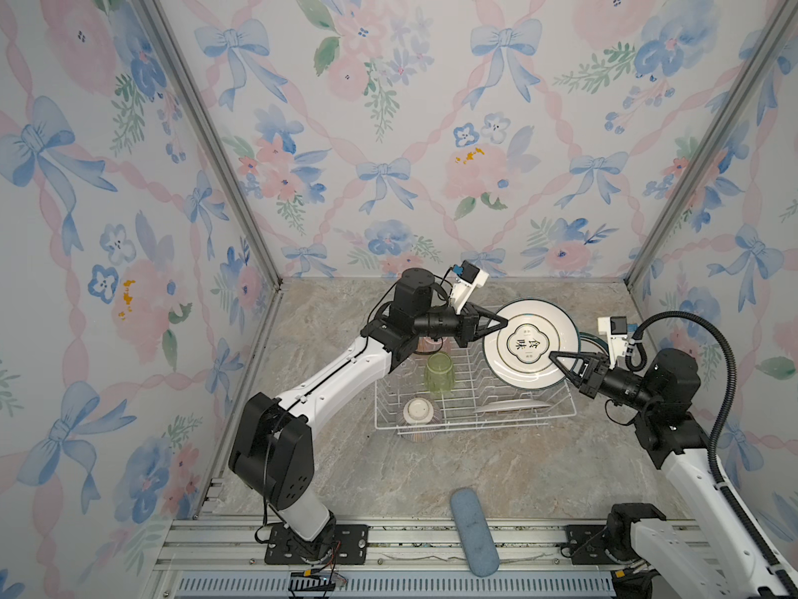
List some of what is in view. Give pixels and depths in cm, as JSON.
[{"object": "white plate in rack", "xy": [508, 404], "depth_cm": 84.0}, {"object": "blue oval sponge", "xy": [469, 517], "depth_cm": 76.3}]
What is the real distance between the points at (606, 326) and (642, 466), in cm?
43.1
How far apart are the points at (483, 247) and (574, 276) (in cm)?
34.4
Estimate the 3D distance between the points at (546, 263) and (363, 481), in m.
0.855
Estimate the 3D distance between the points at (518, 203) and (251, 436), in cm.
89.5
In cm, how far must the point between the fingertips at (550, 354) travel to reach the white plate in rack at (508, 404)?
18.7
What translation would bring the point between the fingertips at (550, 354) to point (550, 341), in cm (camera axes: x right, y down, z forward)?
-0.3, -2.5, -0.9
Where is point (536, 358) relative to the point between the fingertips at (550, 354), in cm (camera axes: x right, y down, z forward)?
-2.4, 0.9, 0.9
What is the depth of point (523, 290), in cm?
120.7
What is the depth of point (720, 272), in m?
0.888
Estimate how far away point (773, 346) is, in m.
0.759
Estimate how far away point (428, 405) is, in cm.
86.9
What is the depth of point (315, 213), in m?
1.073
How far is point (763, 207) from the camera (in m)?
0.779
